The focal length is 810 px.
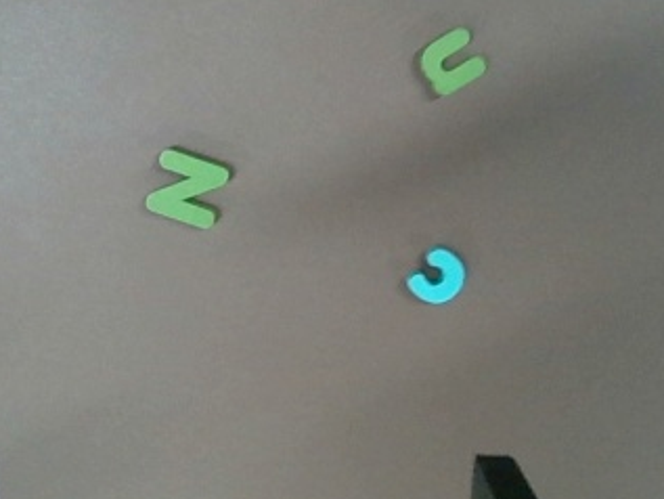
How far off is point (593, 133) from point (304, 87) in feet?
0.437

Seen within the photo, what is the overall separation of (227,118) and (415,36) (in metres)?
0.091

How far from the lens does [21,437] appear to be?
39.3 cm

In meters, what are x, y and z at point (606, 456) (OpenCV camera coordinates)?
(0.135, 0.101, 0.417)

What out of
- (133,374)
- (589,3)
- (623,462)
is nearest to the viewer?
(589,3)

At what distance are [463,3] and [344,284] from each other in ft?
0.453

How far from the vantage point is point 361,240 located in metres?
0.379

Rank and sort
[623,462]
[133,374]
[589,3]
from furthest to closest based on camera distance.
[623,462] → [133,374] → [589,3]

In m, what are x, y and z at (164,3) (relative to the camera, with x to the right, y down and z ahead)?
(-0.073, -0.108, 0.344)

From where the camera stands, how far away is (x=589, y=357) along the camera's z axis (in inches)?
15.85

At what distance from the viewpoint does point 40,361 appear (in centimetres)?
38.3

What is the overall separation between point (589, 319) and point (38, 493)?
0.281m

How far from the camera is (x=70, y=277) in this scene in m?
0.374

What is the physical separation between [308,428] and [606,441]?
0.147 metres

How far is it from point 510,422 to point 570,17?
0.194 metres

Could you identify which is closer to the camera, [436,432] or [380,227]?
[380,227]

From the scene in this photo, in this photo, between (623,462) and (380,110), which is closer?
(380,110)

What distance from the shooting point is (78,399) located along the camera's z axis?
1.279 ft

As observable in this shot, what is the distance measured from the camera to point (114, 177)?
1.190ft

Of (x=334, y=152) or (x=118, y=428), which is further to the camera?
(x=118, y=428)

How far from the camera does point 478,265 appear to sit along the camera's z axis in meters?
0.386

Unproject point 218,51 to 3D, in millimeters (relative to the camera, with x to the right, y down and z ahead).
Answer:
(-50, -88, 351)

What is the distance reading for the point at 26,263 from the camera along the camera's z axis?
0.370 m
